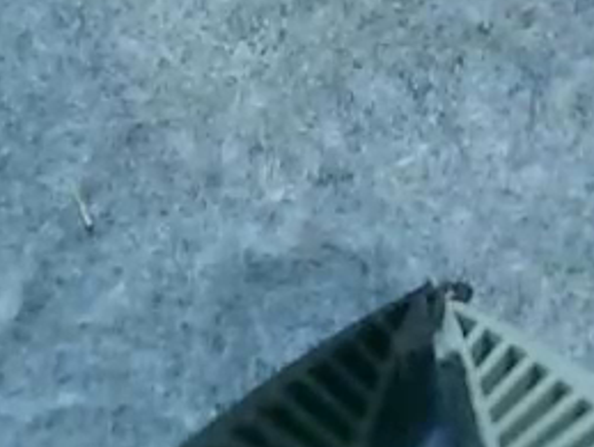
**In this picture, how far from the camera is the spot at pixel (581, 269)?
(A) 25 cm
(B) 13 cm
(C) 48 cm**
(B) 13 cm

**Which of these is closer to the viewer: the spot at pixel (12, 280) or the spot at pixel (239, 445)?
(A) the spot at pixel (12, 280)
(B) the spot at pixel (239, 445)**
(B) the spot at pixel (239, 445)

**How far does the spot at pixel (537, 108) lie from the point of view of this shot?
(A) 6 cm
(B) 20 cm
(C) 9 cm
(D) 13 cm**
(D) 13 cm

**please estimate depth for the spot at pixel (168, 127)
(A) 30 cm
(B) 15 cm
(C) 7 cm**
(B) 15 cm

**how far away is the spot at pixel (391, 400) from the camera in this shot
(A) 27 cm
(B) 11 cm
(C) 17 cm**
(B) 11 cm

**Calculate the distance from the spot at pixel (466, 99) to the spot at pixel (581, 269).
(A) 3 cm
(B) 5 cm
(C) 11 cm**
(A) 3 cm

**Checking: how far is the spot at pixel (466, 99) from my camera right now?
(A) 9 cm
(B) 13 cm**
(B) 13 cm

